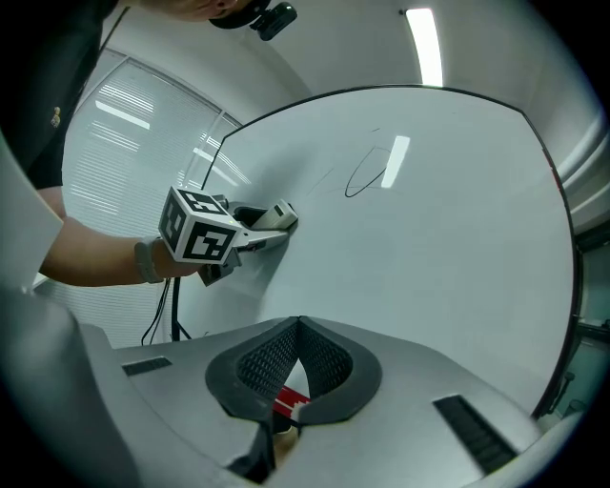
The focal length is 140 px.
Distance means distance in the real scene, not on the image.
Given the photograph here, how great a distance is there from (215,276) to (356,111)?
48.1 centimetres

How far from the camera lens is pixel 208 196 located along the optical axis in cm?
17.6

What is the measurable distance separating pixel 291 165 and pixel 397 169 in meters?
0.229

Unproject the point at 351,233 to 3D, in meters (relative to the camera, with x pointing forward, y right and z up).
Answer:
(0.229, 0.077, 0.015)

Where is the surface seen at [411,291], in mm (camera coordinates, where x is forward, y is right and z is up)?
(174, 155, -71)

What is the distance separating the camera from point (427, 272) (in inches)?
6.64

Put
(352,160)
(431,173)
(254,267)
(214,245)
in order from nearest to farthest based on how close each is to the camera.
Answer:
(214,245) < (431,173) < (352,160) < (254,267)

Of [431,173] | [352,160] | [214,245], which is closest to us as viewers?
[214,245]

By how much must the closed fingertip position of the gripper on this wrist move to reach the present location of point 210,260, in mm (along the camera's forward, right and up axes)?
(60, -115, 29)

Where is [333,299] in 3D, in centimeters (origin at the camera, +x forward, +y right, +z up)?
(22.2, 4.7, -9.4)

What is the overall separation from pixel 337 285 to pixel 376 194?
164 millimetres

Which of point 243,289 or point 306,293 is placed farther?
point 243,289

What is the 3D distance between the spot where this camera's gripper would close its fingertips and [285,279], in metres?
0.163

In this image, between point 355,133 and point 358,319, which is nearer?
point 358,319

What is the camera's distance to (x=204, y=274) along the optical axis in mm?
233

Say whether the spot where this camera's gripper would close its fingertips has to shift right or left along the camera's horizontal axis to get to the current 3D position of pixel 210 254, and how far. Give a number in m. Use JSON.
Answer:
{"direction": "left", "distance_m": 0.111}

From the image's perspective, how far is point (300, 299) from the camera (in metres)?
0.246

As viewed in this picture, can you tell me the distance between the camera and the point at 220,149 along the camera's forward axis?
55.6cm

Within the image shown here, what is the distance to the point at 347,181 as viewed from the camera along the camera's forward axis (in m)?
0.249

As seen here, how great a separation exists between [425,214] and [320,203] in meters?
0.179

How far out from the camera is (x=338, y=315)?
213mm

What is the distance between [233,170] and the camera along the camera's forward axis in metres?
0.437

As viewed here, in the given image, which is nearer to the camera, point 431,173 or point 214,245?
point 214,245

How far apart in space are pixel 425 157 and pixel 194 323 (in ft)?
2.533

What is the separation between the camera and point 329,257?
23.8cm

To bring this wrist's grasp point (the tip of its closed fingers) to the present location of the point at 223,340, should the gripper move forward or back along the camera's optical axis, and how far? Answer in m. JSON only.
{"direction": "back", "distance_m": 0.042}

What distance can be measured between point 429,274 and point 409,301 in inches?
1.96
